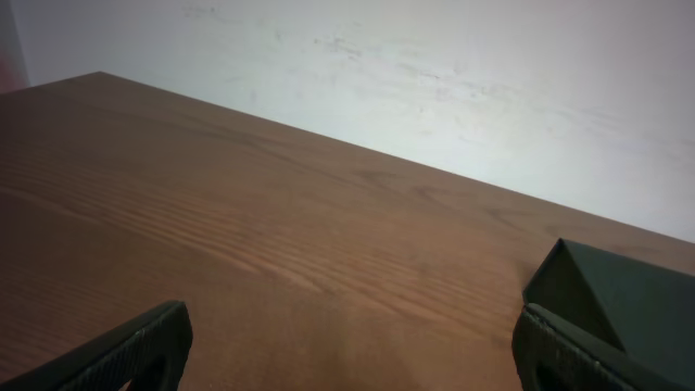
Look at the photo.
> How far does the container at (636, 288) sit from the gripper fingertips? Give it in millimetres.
Approximately 325 millimeters
